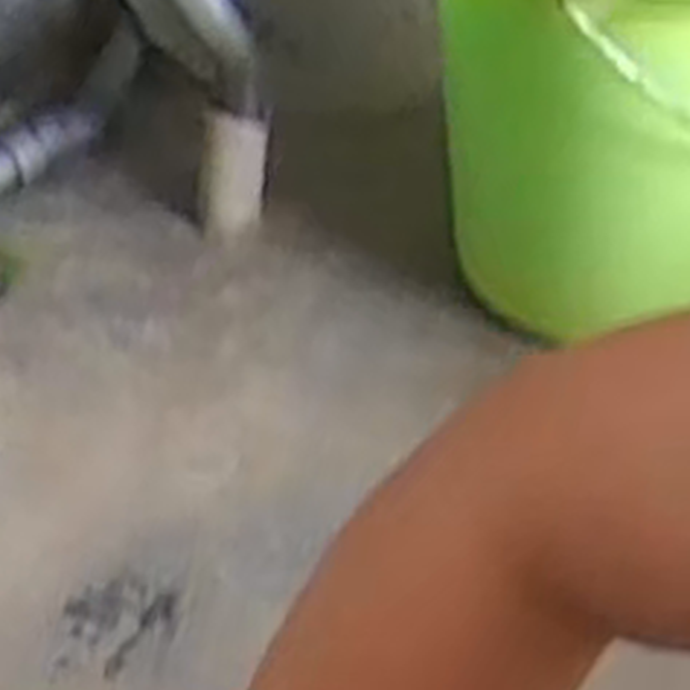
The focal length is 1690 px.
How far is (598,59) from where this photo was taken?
1.017 metres

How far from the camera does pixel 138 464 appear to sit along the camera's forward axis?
1133 mm

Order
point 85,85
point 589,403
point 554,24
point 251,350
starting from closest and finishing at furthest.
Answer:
point 589,403
point 554,24
point 251,350
point 85,85

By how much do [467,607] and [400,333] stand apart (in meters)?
0.796

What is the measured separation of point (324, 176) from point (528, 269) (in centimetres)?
33.2

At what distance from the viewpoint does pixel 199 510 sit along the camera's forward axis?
3.633ft

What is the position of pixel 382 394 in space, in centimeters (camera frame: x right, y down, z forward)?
(2.6, 3.5, 116.8)

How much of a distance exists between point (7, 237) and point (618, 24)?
568mm

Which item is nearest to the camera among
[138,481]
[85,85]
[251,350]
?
[138,481]

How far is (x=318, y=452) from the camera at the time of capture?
114.1 cm

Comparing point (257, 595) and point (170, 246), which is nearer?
point (257, 595)

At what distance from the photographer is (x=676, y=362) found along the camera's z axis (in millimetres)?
413

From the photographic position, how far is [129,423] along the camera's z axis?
118.1 centimetres

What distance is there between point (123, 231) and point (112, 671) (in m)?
0.442

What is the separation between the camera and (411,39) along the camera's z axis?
159.2 cm

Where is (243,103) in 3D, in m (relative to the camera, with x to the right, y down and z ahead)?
(-0.086, -0.201, 1.429)

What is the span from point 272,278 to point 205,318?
0.063 metres

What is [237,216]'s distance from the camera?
1.329m

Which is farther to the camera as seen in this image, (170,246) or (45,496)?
(170,246)

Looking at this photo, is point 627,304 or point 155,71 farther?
point 155,71

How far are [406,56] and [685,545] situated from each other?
4.086 ft

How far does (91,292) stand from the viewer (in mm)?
1257

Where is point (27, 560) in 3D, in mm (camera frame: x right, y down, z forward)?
(-204, 139, 1074)
